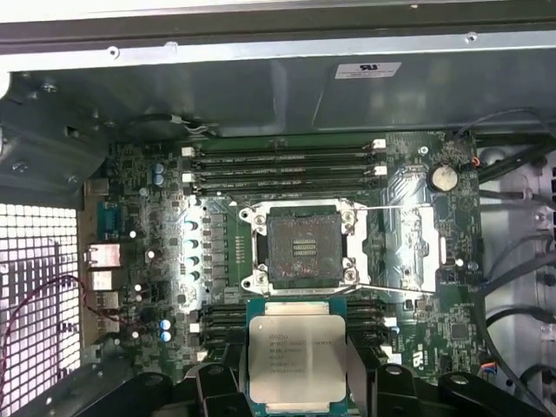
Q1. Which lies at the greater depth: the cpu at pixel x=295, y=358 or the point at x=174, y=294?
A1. the point at x=174, y=294

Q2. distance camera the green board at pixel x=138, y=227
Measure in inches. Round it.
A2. ~11in

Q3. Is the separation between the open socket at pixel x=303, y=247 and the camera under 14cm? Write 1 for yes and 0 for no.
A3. 0

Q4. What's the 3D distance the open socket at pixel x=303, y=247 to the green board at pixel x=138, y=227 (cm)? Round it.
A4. ~14cm

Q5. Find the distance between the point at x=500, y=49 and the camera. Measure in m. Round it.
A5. ~0.13m

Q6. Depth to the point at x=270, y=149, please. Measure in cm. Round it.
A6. ~28cm

